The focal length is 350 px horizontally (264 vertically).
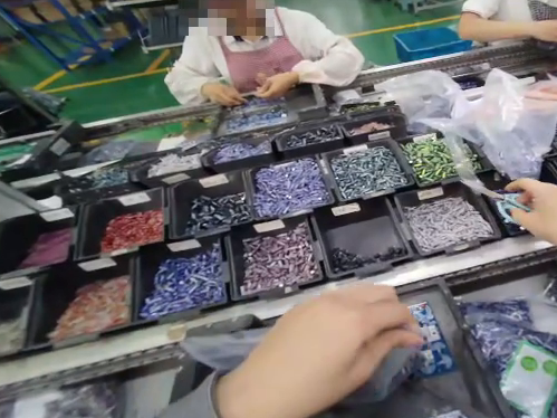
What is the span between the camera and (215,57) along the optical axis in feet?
3.72

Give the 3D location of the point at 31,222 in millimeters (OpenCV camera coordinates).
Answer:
(-372, 19, 743)

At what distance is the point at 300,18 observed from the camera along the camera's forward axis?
1024mm

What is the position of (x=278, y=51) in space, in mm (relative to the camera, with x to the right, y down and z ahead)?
(-1, -620, 1053)

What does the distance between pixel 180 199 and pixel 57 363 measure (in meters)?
0.29

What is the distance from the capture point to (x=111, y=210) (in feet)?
2.24

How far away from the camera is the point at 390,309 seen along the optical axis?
0.23 meters

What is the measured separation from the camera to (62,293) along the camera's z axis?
62.9 centimetres

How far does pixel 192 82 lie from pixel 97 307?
85.0 cm

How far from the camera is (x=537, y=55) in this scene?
0.88 metres

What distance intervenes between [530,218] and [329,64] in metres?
0.83

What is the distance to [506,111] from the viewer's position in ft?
1.25

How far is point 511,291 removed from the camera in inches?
18.48

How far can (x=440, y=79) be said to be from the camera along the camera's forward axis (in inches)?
22.32

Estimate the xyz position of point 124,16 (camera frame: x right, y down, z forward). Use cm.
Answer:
(-205.7, -359.3, 558.0)

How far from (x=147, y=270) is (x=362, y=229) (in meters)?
0.31
